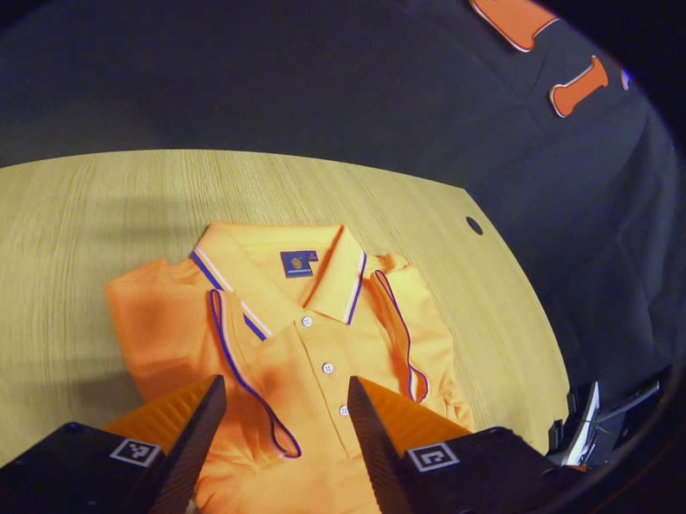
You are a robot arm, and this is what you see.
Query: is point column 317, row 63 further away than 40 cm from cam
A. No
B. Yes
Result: A
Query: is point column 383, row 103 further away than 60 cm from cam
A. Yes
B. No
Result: B
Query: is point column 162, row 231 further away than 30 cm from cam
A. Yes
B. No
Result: B
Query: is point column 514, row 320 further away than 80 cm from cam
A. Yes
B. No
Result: B
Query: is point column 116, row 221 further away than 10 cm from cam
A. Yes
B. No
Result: A
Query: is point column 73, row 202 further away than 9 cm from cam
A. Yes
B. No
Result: A
